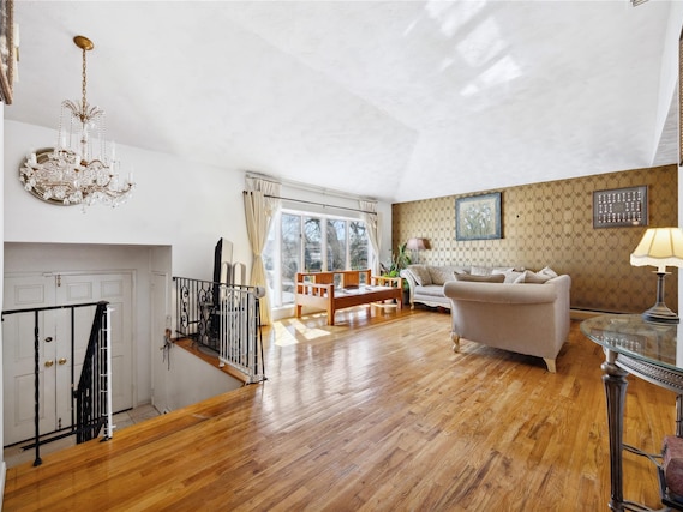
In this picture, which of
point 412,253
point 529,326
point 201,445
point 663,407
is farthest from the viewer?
point 412,253

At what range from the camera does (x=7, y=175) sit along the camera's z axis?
3205mm

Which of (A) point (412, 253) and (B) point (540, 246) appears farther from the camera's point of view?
(A) point (412, 253)

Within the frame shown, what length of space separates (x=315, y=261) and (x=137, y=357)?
329cm

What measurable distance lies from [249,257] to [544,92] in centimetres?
462

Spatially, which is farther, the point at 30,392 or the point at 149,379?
the point at 149,379

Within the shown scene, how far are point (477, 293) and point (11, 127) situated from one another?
16.5 ft

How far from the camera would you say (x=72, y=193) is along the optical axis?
2.73m

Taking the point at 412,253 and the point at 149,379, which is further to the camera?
the point at 412,253

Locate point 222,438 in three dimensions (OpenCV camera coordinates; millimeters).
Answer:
(-758, 1170, 2023)

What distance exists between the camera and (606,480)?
5.19ft

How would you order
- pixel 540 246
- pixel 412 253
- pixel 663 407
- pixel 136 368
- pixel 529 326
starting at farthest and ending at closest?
1. pixel 412 253
2. pixel 540 246
3. pixel 136 368
4. pixel 529 326
5. pixel 663 407

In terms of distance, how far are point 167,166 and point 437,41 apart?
3.62 metres

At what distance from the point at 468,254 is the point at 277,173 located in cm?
422

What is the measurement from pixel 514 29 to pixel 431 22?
0.77m

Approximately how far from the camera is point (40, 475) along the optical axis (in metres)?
1.71

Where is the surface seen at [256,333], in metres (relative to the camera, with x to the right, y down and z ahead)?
(-0.77, 0.71, 2.87)

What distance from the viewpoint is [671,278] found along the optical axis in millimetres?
4500

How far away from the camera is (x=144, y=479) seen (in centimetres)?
168

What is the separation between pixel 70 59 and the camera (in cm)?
284

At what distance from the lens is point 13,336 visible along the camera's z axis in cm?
384

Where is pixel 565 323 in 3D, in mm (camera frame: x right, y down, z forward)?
(2650, 792, 3610)

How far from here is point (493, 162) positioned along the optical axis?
17.8ft
